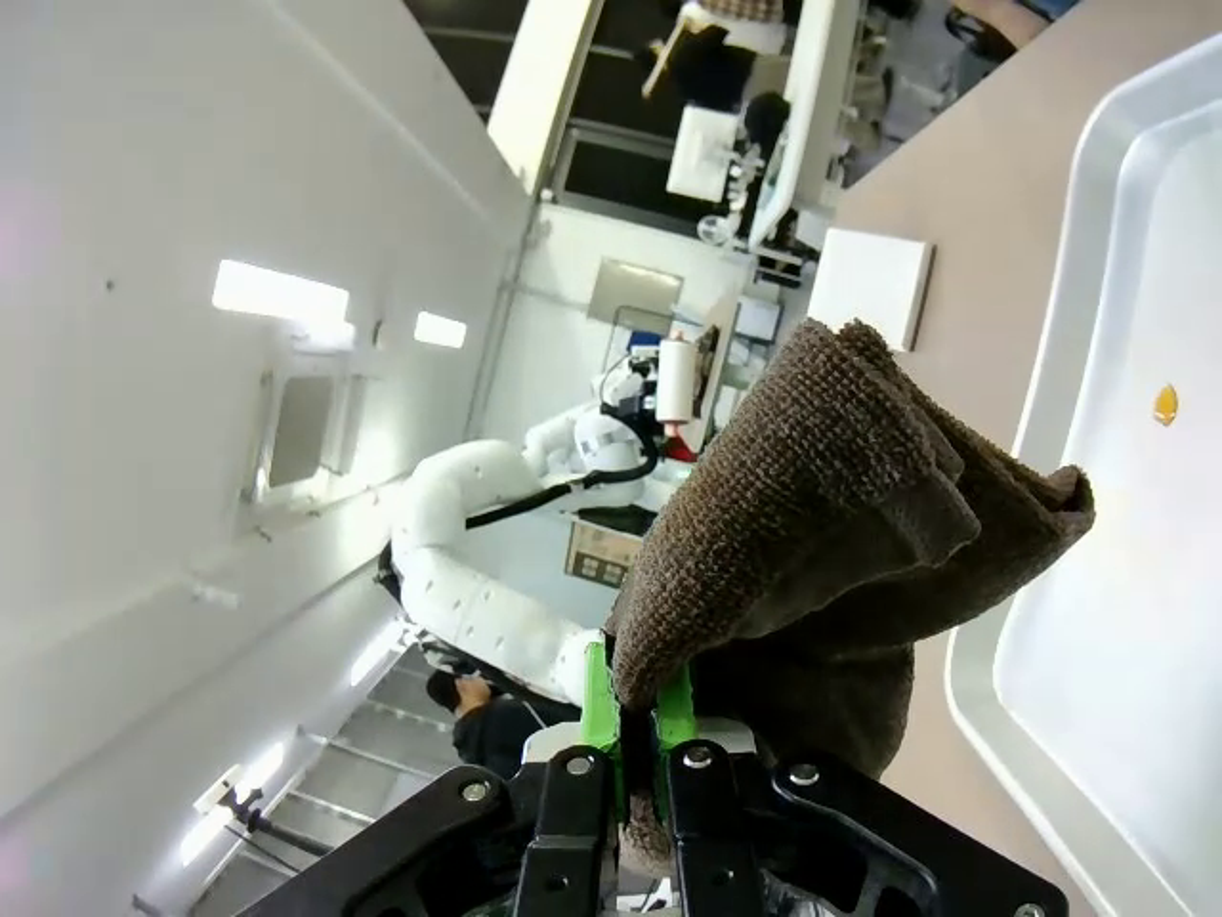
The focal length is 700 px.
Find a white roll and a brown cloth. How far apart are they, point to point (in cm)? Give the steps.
White roll: at (676, 362), depth ~ 87.8 cm
Brown cloth: at (846, 524), depth ~ 11.1 cm
Offset in the image plane ~ 15.7 cm
Depth offset = 87.8 - 11.1 = 76.7 cm
Straight-line distance = sqrt(offset in the image plane**2 + depth offset**2) = sqrt(15.7**2 + 76.7**2) = 78.3 cm
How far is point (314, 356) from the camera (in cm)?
303.6
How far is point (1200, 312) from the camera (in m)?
0.227
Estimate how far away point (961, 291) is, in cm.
51.6
